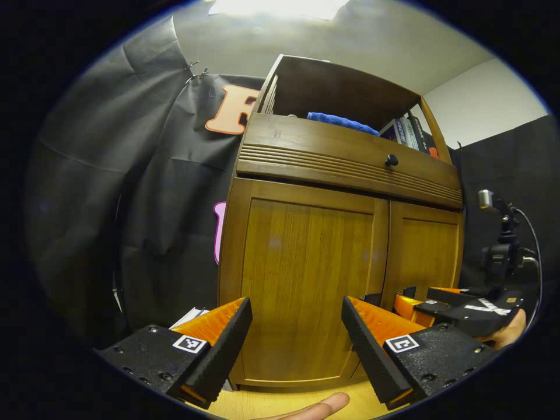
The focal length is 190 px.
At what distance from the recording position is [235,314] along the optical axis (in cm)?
11.7

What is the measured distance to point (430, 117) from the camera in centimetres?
41.0

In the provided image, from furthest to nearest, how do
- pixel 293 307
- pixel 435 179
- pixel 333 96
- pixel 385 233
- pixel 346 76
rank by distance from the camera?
pixel 333 96
pixel 346 76
pixel 435 179
pixel 385 233
pixel 293 307

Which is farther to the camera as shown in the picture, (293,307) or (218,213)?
(218,213)

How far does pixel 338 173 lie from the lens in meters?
0.290

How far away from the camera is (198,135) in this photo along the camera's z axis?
630 mm

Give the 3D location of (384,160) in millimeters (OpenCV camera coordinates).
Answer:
(200, -110, 308)

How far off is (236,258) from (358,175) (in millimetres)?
247

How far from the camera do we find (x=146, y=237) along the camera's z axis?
480mm

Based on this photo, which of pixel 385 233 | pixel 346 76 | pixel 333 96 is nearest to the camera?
pixel 385 233

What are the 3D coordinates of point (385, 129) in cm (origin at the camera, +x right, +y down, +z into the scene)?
(39.4, -35.4, 56.9)

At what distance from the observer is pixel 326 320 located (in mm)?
245

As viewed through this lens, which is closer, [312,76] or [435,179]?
[435,179]

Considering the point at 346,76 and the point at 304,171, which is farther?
the point at 346,76

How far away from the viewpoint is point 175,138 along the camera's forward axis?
584 millimetres

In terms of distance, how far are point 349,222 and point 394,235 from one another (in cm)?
9.4

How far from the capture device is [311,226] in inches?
10.77

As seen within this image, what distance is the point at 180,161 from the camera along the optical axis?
59.1 centimetres

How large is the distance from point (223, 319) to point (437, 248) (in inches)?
16.39

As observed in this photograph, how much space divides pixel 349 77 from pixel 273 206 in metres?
0.624

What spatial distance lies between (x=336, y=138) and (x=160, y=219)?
1.925 feet

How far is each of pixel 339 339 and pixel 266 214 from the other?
0.277m

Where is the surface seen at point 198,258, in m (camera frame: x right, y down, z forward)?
(-0.291, 0.192, 0.596)
